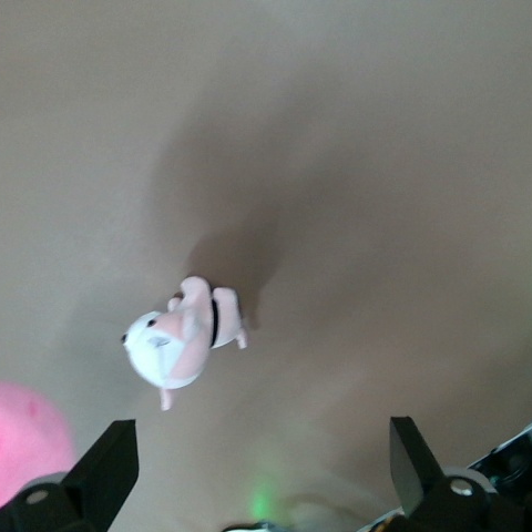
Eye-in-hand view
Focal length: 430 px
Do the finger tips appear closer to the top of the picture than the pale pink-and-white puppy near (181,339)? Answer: no
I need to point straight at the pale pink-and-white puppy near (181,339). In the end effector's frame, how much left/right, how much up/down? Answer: left 5.1 inches, down 3.1 inches
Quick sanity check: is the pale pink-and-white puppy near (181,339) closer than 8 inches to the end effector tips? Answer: no
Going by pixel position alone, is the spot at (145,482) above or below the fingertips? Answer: below
